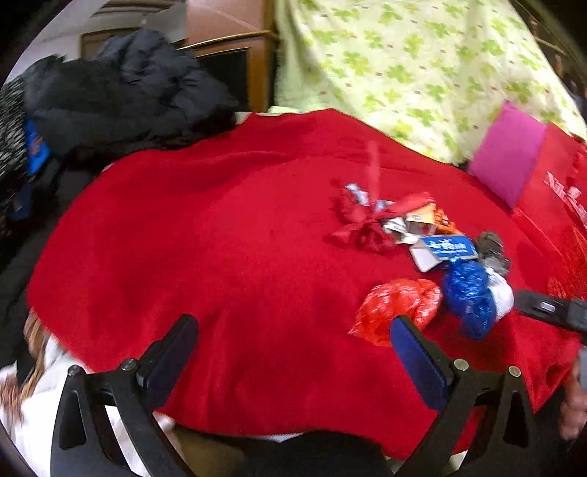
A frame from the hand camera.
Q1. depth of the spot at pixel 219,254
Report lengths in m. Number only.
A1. 0.286

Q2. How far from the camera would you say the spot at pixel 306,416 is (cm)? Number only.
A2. 16.2

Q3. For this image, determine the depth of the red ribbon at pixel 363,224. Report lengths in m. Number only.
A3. 0.302

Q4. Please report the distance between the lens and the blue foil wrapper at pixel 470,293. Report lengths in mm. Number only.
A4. 188

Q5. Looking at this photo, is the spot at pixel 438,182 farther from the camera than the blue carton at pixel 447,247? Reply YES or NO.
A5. YES

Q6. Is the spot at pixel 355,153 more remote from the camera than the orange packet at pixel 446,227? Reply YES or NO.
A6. YES

